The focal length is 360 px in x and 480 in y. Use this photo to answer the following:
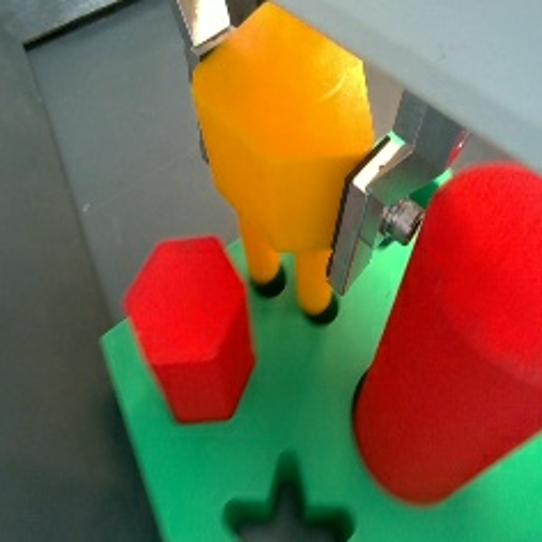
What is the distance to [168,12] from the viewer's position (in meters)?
0.460

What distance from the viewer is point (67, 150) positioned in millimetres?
344

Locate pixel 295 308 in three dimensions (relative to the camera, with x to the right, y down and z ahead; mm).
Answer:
(13, 16, 202)

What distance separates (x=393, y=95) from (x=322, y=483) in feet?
1.012

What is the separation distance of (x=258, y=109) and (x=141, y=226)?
0.200 m

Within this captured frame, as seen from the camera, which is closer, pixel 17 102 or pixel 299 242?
pixel 299 242

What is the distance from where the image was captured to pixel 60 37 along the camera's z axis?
44.2cm

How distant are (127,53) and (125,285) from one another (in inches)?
10.13

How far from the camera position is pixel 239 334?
0.511ft

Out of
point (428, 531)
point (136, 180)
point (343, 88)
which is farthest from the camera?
point (136, 180)

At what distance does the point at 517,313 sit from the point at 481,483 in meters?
0.106

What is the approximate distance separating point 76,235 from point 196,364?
0.642 feet

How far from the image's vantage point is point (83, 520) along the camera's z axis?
0.533ft

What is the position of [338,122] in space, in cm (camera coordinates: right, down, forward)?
(2.3, -3.8, 12.3)

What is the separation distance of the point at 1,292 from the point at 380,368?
0.688 ft

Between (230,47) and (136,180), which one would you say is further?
(136,180)

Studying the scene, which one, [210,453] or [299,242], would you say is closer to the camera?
[299,242]

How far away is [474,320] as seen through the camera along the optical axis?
0.083 meters

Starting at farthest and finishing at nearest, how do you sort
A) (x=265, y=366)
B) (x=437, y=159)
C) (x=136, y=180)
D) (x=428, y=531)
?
(x=136, y=180) → (x=265, y=366) → (x=428, y=531) → (x=437, y=159)

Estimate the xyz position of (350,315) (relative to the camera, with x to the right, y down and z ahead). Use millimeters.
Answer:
(43, 18, 199)

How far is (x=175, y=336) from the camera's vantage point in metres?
0.140

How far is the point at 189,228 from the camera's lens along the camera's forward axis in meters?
0.296

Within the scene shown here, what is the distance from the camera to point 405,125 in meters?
0.101
